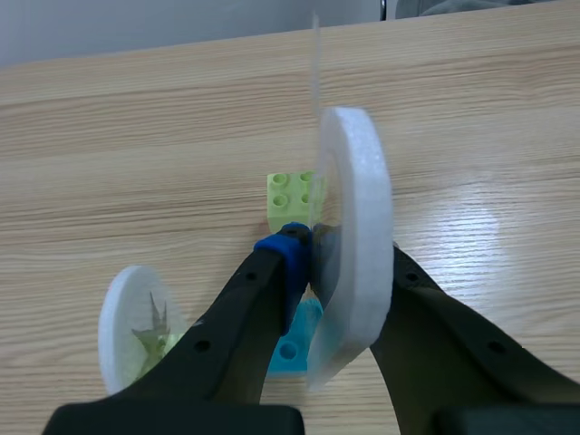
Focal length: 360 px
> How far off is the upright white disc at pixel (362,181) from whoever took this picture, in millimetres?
I'd say 92 mm.
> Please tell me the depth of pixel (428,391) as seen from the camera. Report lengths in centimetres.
9.9 cm from the camera.
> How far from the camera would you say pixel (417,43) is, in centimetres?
34.0 cm, roughly.
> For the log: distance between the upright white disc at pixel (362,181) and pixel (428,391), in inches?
About 2.4 in.
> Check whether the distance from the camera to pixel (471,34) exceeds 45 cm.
No
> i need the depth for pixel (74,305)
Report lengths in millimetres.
Maybe 229 mm.
